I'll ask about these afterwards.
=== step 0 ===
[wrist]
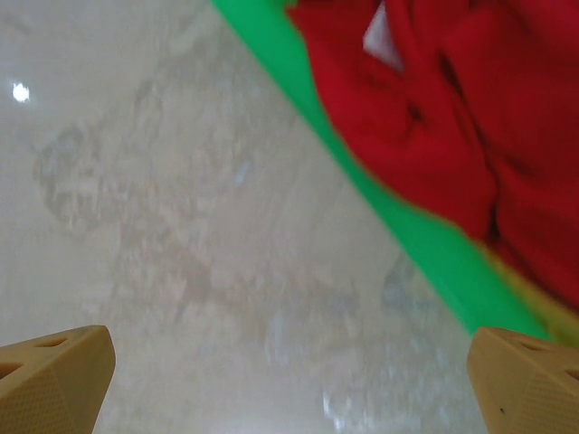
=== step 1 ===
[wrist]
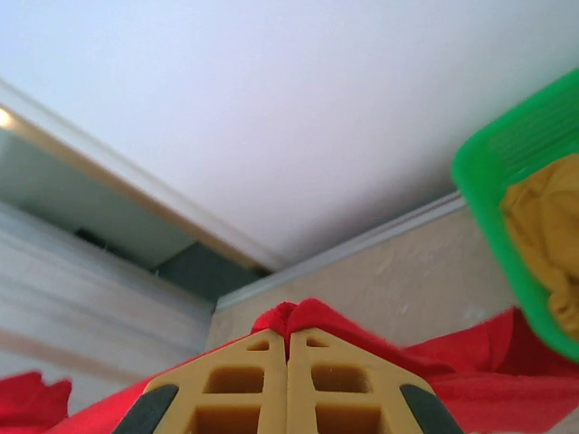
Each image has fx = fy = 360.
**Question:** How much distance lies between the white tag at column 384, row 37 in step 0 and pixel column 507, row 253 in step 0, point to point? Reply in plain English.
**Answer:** approx 3.7 in

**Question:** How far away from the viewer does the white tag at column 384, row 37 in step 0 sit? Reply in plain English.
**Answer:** I'd say 5.4 in.

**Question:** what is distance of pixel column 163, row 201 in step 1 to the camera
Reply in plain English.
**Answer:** Maybe 34.0 in.

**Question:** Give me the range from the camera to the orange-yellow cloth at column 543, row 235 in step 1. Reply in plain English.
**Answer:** Somewhere near 18.5 in.

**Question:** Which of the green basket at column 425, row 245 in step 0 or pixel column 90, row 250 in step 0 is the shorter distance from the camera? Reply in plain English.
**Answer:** The green basket at column 425, row 245 in step 0 sits closer.

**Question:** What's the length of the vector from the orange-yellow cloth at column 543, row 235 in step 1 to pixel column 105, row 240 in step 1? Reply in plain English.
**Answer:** Approximately 148.9 in.

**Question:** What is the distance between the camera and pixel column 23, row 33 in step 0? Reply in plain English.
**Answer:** That's 11.3 in.

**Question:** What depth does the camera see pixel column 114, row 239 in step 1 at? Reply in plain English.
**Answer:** 139.4 in, roughly.

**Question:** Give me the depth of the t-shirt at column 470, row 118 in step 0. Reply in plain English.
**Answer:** Approximately 4.5 in.

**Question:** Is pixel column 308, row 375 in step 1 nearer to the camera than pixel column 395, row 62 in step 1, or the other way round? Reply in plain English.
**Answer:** Pixel column 308, row 375 in step 1 is nearer the lens.

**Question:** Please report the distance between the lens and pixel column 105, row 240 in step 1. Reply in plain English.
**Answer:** It's about 140.2 in away.

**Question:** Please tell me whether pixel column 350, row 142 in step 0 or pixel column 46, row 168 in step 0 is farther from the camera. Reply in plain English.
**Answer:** Pixel column 46, row 168 in step 0 sits farther back.

